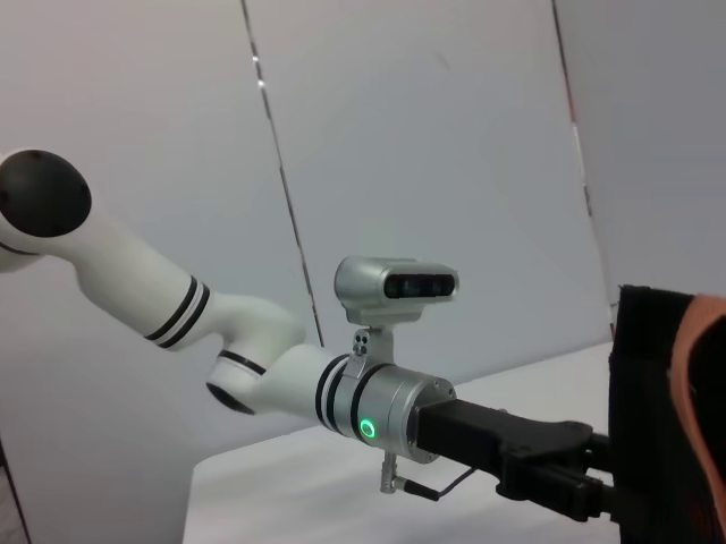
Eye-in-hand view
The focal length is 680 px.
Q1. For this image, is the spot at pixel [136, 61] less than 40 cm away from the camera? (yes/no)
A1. no

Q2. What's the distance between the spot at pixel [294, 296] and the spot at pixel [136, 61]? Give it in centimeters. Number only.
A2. 34.2

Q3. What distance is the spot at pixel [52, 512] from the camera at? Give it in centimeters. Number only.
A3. 87.6

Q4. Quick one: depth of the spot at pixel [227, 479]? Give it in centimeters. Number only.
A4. 81.5

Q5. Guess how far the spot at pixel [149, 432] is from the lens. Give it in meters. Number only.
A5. 0.884

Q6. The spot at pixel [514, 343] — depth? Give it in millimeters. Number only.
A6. 955

